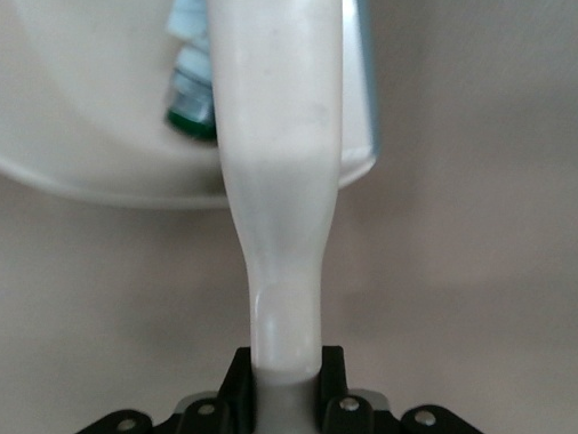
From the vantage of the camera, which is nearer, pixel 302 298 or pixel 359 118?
pixel 302 298

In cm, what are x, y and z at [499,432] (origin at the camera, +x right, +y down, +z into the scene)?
(10.4, 10.6, 21.1)

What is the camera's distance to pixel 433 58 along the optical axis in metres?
0.175

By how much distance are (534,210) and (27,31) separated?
23.6 centimetres

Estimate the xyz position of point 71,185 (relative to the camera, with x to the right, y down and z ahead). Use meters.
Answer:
(-0.085, -0.012, 0.177)

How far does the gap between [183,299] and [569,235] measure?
188 mm

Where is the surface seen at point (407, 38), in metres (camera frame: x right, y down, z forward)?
(0.048, -0.073, 0.175)

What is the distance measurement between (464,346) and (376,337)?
1.63 inches

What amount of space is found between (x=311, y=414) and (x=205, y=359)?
111 mm

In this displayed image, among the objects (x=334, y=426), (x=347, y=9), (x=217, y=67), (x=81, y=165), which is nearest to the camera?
(x=334, y=426)

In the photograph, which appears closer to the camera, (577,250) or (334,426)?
(334,426)

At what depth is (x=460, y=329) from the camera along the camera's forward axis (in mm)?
203

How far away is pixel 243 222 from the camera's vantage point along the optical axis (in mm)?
151

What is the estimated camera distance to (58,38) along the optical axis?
20.7 centimetres

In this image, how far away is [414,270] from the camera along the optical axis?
20.1cm

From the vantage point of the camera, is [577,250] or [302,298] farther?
[577,250]

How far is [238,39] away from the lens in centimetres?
13.6

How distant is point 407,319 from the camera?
20.8 centimetres

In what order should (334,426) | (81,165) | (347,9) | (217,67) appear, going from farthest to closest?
(81,165) → (347,9) → (217,67) → (334,426)

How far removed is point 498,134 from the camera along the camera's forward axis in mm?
176

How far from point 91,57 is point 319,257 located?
0.473ft

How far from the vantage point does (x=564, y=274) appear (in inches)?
7.22

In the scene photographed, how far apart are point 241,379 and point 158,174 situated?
0.106m
